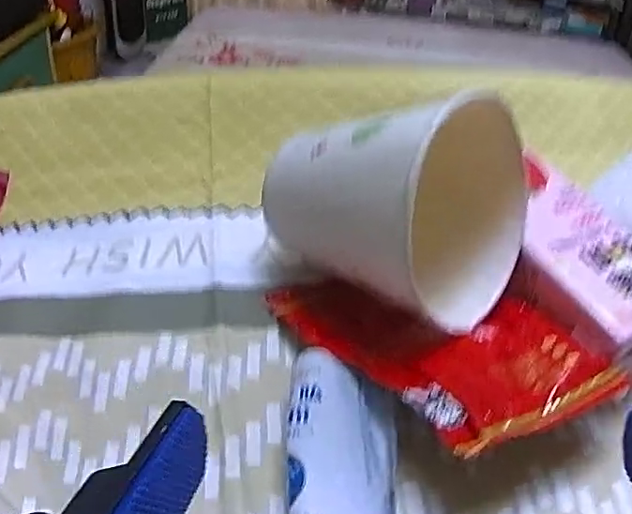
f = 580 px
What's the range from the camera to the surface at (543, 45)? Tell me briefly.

Estimated at 200.2 centimetres.

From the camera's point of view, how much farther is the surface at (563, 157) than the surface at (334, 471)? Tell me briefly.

15.0 centimetres behind.

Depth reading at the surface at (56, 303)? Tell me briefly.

About 21.6 centimetres.

